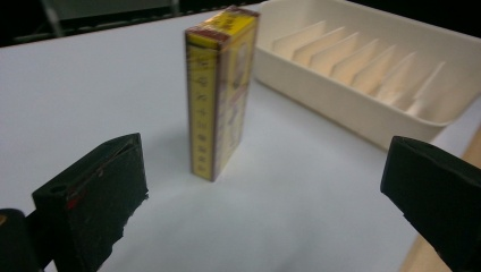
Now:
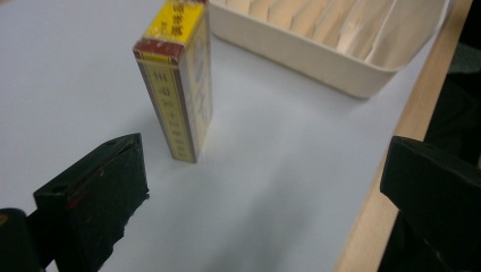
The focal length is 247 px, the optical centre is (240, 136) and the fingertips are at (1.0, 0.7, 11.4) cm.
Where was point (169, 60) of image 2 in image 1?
[214, 43]
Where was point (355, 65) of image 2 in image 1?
[394, 115]
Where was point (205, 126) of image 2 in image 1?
[231, 148]
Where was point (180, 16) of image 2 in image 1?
[233, 20]
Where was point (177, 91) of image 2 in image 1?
[214, 82]
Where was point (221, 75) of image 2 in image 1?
[256, 112]
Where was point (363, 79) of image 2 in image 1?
[403, 132]
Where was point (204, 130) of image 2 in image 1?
[229, 152]
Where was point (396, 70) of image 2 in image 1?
[443, 125]
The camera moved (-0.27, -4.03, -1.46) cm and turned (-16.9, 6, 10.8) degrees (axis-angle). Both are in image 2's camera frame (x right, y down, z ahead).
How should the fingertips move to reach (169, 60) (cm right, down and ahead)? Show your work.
Match in image 1: (214, 43)
Lens distortion: small
Corrected for the turn = (214, 43) rotated by (16.9, -6, -10.8) degrees = (152, -46)
Parallax in y = -46 - 60 = -106 px
Pixels from centre = -46 - 136 = -182 px
Depth = (focal length * move down - pixels from centre * move ahead) / parallax = (247 * (-4.03) - (-182) * (-1.46)) / (-106) = (-995.41 - 265.72) / (-106) = -1261.13 / (-106) = 11.9 cm
Right of the camera = (x - centre x) * depth / focal length = (169 - 240) * 11.9 / 247 = -3.4 cm
Down from the camera = (y - centre y) * depth / focal length = (60 - 136) * 11.9 / 247 = -3.7 cm
Offset = (right, down, depth) - fingertips = (-3.4, -3.7, 11.9) - (1.0, 0.7, 11.4) = (-4.4, -4.4, 0.5) cm
Between the fingers? no
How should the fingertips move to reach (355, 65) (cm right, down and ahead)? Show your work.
Match in image 1: (394, 115)
Lens distortion: small
Corrected for the turn = (394, 115) rotated by (16.9, -6, -10.8) degrees = (358, 13)
Parallax in y = 13 - 65 = -52 px
Pixels from centre = 13 - 136 = -123 px
Depth = (focal length * move down - pixels from centre * move ahead) / parallax = (247 * (-4.03) - (-123) * (-1.46)) / (-52) = (-995.41 - 179.58) / (-52) = -1174.99 / (-52) = 22.6 cm
Right of the camera = (x - centre x) * depth / focal length = (355 - 240) * 22.6 / 247 = 10.5 cm
Down from the camera = (y - centre y) * depth / focal length = (65 - 136) * 22.6 / 247 = -6.5 cm
Offset = (right, down, depth) - fingertips = (10.5, -6.5, 22.6) - (1.0, 0.7, 11.4) = (9.5, -7.2, 11.2) cm
Between the fingers? no
